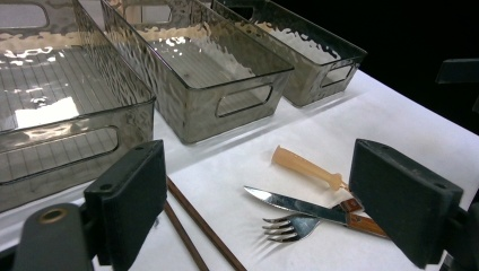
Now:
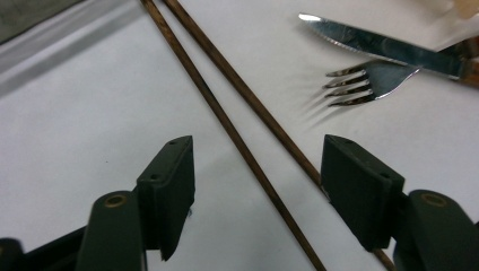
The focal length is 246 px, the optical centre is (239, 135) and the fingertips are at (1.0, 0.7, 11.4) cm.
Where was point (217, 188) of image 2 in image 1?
out of view
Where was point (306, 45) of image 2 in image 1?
[250, 205]
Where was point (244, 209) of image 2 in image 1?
out of view
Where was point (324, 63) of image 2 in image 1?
[263, 216]
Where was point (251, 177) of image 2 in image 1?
out of view
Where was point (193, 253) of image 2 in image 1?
out of view
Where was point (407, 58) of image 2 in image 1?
[312, 212]
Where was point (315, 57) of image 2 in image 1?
[256, 212]
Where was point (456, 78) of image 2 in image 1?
[345, 224]
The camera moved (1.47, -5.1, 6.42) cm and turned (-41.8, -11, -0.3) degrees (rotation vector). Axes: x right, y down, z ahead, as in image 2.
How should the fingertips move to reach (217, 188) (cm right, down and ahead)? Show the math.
Match in image 1: out of view, so can't triangulate
Estimated depth ≈ 14.6 cm
Right of the camera = (x − centre x) × depth / focal length = (217 − 239) × 14.6 / 246 = -1.3 cm
Down from the camera = (y − centre y) × depth / focal length = (188 − 135) × 14.6 / 246 = 3.1 cm
Offset = (right, down, depth) − fingertips = (-1.3, 3.1, 14.6) − (1.0, 0.7, 11.4) = (-2.3, 2.4, 3.2) cm
Between the fingers? no
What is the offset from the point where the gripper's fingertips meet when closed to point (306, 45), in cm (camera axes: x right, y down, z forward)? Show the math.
Match in image 1: (250, 205)
Lens distortion: small
Without the rotation = (250, 205) rotated by (41.8, 11, 0.3) degrees = (303, 14)
Shift in y = 14 − 45 = -31 px
Pixels from centre = 14 − 135 = -121 px
Depth = (focal length × move down − pixels from centre × move ahead) / shift = (246 × (-5.1) − (-121) × 6.42) / (-31) = (-1254.6 − (-776.82)) / (-31) = -477.78 / (-31) = 15.4 cm
Right of the camera = (x − centre x) × depth / focal length = (306 − 239) × 15.4 / 246 = 4.2 cm
Down from the camera = (y − centre y) × depth / focal length = (45 − 135) × 15.4 / 246 = -5.6 cm
Offset = (right, down, depth) − fingertips = (4.2, -5.6, 15.4) − (1.0, 0.7, 11.4) = (3.2, -6.3, 4.0) cm
Between the fingers? no
